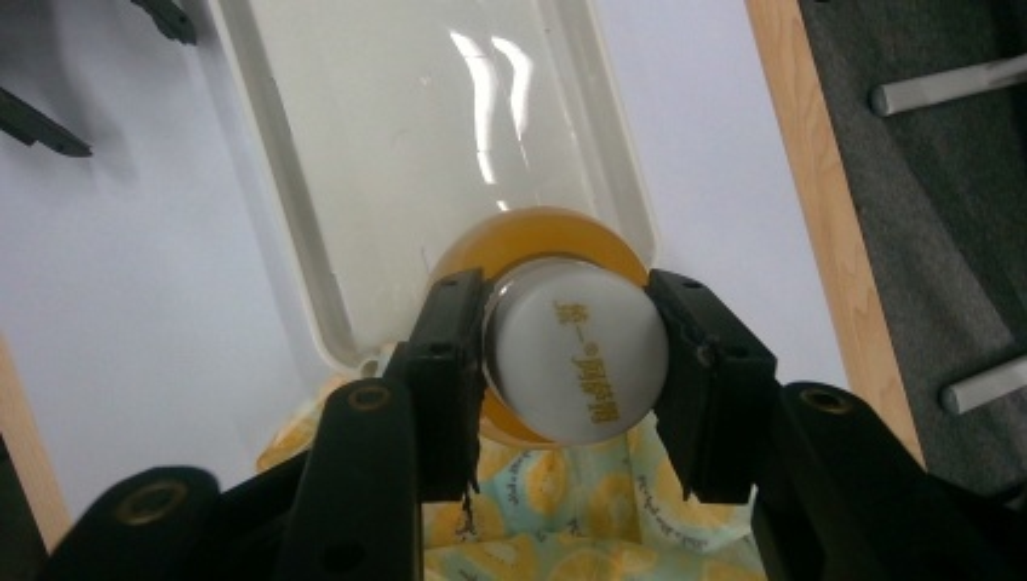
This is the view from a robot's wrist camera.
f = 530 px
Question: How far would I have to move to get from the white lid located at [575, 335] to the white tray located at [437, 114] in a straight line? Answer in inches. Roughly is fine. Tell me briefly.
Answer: Approximately 10 inches.

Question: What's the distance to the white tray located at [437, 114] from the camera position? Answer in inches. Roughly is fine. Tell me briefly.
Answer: It's roughly 13 inches from the lens.

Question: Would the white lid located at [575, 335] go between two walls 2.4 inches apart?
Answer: yes

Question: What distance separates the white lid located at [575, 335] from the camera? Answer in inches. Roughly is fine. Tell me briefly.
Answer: Roughly 4 inches from the viewpoint.

